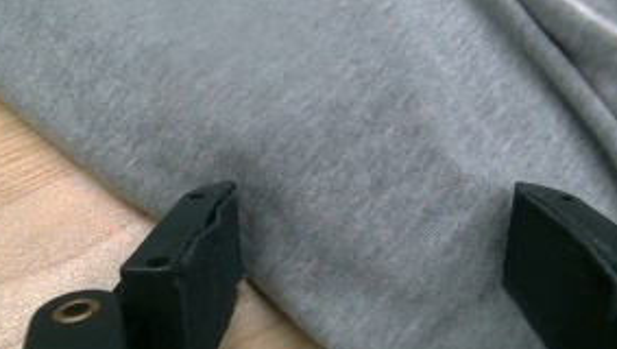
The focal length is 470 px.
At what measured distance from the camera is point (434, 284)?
0.088 meters

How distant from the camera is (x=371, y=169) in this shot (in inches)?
3.76

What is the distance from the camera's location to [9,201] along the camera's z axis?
111 millimetres

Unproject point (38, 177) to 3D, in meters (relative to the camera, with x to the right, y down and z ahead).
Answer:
(-0.064, 0.001, 0.115)

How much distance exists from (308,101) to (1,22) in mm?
69

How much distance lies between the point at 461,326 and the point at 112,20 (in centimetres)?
9.5

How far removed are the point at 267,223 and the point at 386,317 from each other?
29mm

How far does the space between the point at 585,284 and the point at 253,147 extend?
0.204 ft

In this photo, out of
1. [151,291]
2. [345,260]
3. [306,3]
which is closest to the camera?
[151,291]

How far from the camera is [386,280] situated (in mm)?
88

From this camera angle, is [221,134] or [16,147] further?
[16,147]

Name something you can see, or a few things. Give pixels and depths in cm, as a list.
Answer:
- grey sweatpants (323, 101): 10.1 cm

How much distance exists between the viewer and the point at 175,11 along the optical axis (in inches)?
4.19

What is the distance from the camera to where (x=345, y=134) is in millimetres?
98

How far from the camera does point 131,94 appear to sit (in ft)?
0.324

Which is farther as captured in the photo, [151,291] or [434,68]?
[434,68]

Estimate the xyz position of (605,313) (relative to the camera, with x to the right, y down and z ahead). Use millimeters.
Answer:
(41, 19, 63)

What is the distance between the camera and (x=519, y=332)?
0.279 ft
